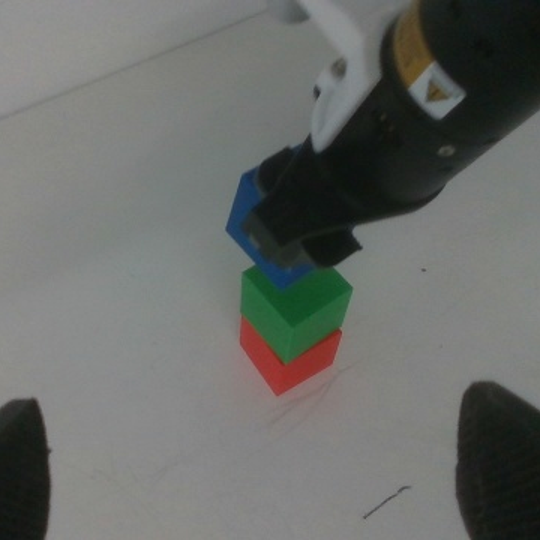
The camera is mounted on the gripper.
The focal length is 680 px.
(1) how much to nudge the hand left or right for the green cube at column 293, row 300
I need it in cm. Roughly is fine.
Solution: Right 3 cm
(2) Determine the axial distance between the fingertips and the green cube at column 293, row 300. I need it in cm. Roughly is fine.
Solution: Around 27 cm
